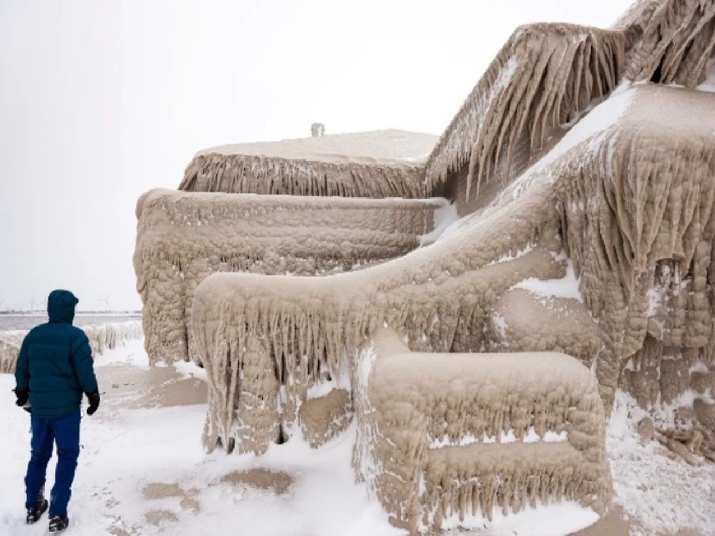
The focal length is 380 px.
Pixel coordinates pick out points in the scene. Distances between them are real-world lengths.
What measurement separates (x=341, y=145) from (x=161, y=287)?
503 cm

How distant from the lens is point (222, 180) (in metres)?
6.62

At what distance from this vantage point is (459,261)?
10.9 ft

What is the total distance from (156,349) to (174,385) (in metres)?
0.77

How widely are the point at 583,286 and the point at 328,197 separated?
431 cm

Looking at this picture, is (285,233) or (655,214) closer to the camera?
(655,214)

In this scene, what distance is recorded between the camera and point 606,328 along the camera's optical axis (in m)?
3.10

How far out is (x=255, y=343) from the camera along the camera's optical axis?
3.18 metres

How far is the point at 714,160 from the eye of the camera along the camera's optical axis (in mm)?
2756

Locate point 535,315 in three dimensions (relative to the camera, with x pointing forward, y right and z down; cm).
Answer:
(309, 147, 39)

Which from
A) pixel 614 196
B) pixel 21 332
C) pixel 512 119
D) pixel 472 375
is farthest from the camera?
pixel 21 332

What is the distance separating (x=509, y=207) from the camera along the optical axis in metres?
3.55

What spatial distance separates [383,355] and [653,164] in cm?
241

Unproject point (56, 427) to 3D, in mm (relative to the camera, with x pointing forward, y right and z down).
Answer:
(2555, -2036, 1078)

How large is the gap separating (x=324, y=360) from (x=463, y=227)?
266cm

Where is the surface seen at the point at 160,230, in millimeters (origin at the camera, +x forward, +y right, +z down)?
(5538, -2898, -549)

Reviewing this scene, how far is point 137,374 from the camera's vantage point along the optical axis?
6.14 meters

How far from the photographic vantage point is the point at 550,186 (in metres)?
3.47

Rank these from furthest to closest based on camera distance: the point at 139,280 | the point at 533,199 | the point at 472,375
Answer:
the point at 139,280, the point at 533,199, the point at 472,375

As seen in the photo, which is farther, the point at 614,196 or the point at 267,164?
the point at 267,164

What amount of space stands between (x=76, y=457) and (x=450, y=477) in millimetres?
2481

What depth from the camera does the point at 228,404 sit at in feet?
10.6

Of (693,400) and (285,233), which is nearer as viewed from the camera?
(693,400)
